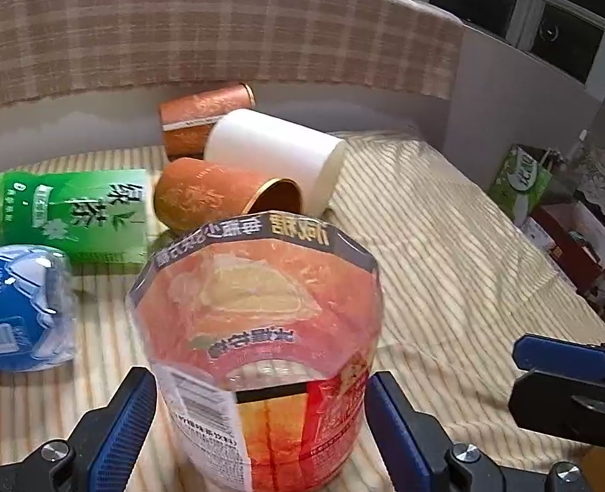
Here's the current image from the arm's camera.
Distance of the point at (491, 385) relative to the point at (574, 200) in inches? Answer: 32.2
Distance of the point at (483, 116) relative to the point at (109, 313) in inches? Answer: 26.4
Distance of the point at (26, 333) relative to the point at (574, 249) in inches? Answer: 30.8
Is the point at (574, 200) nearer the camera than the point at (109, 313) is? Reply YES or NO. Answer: NO
